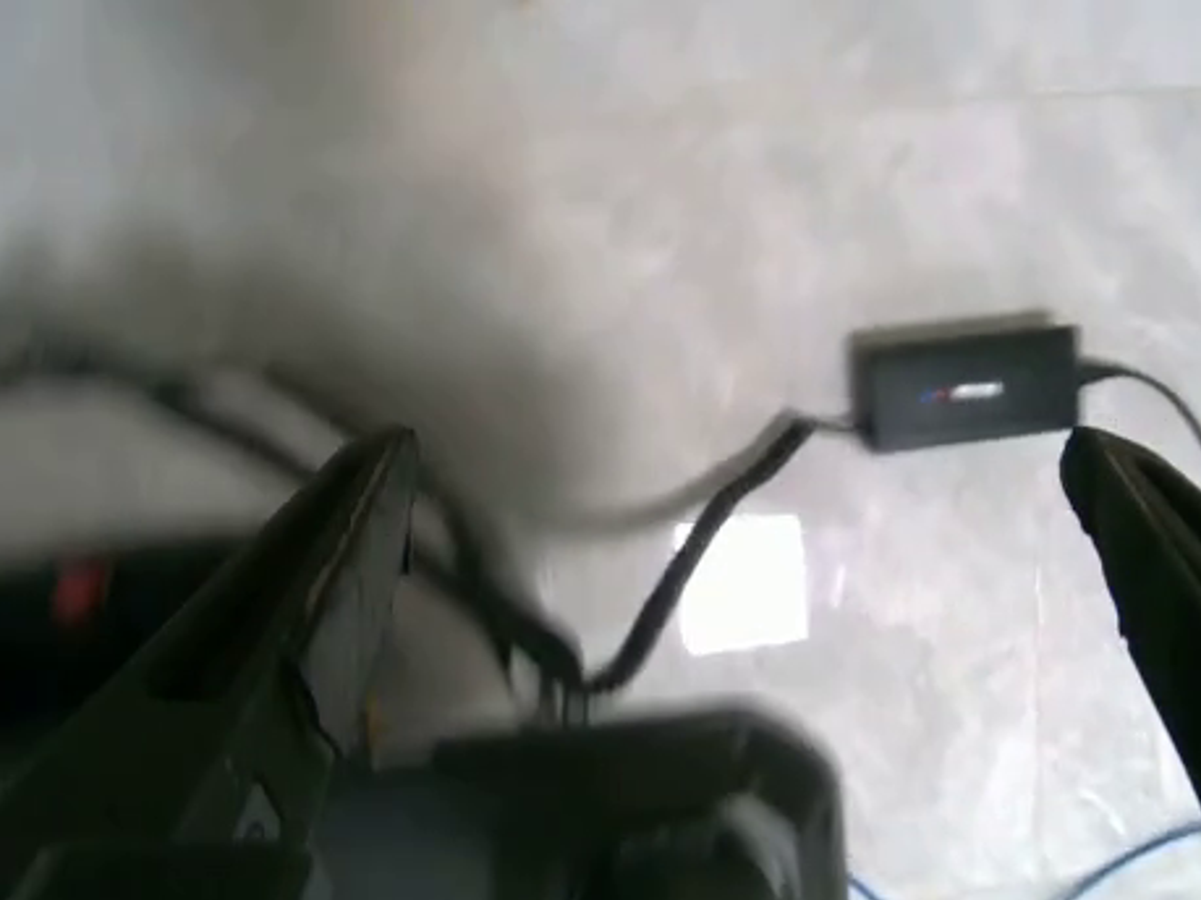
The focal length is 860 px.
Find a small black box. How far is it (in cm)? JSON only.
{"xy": [974, 380], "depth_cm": 78.5}
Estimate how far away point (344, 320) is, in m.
0.748
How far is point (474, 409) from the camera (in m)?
0.792
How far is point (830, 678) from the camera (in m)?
0.865
